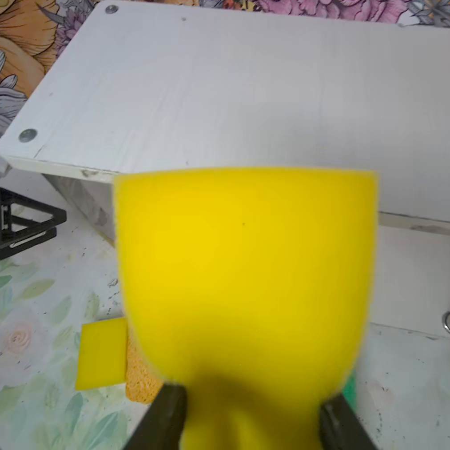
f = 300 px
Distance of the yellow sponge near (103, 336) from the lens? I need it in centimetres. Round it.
About 46 centimetres from the camera.
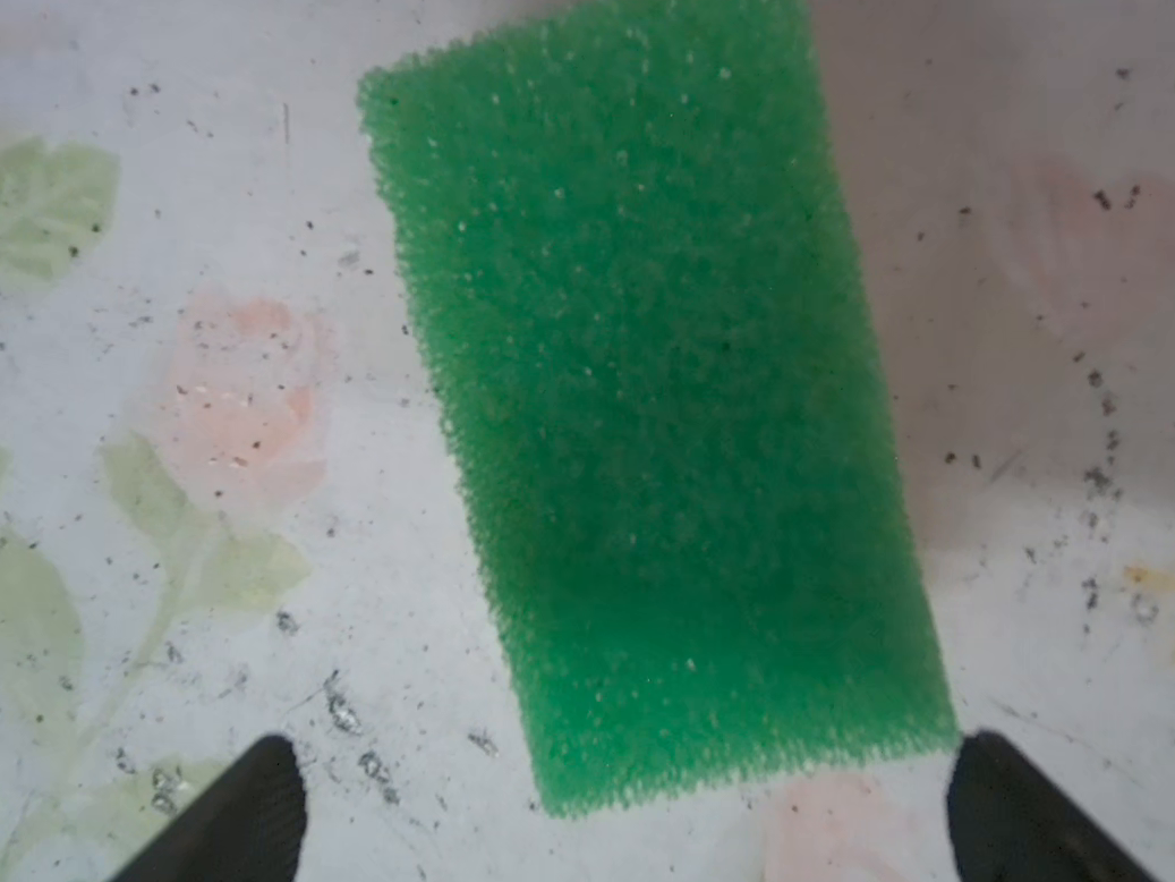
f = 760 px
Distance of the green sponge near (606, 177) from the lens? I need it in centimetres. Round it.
About 11 centimetres from the camera.
